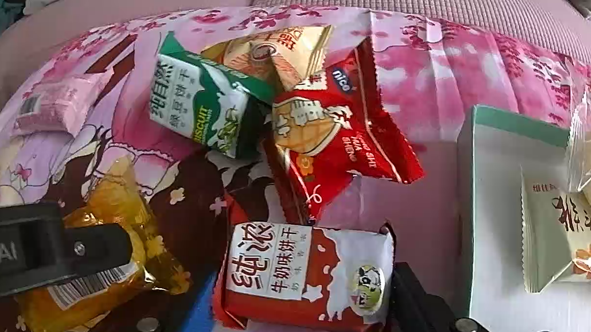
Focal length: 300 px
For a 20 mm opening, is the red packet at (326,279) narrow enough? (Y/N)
N.
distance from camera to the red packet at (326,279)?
10.5 cm.
